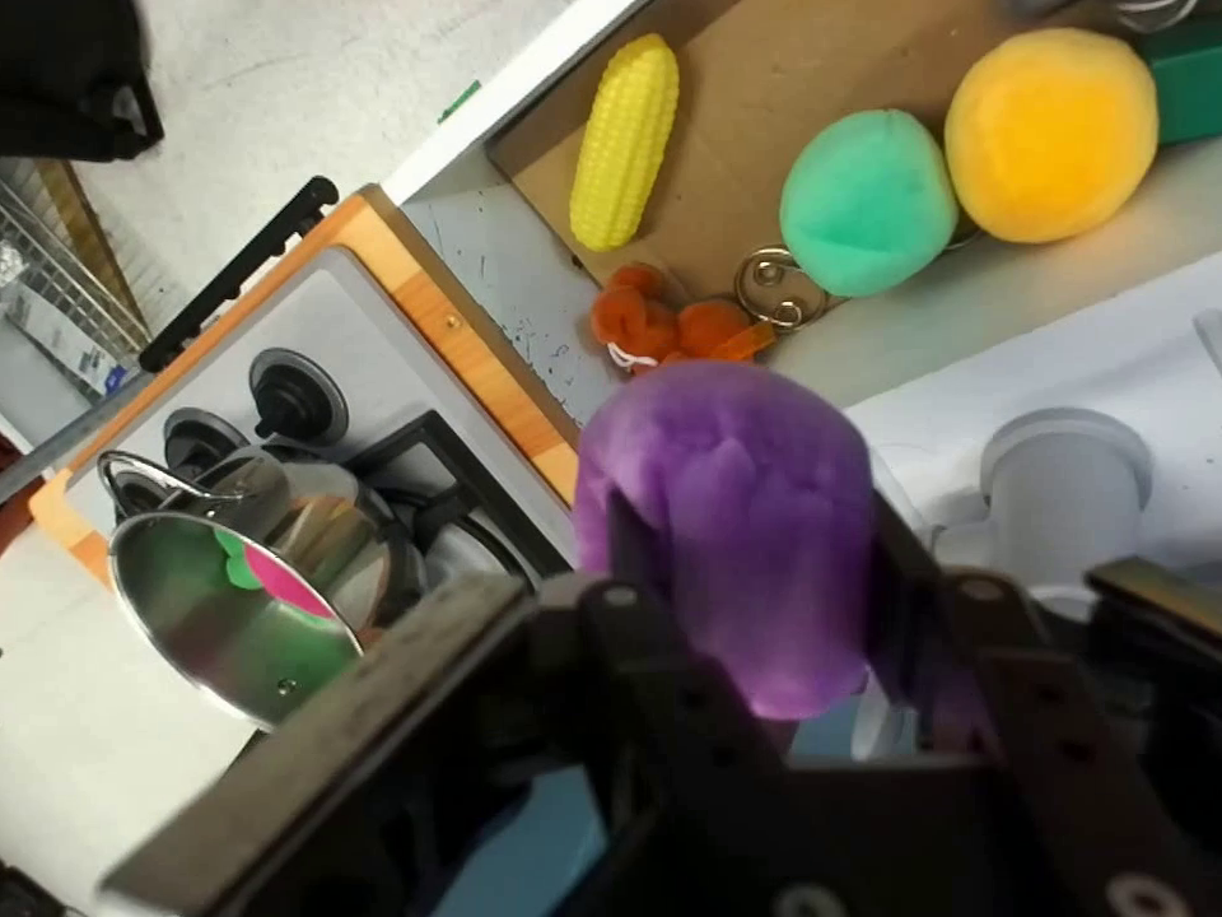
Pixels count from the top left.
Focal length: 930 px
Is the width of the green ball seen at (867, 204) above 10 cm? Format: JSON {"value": false}
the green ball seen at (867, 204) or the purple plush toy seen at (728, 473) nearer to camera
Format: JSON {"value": "purple plush toy"}
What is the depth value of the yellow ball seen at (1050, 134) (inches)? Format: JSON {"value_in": 12.4}
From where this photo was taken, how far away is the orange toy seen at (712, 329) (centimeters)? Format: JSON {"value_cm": 42.8}
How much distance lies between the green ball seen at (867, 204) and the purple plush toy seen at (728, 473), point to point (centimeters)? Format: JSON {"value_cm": 24.3}
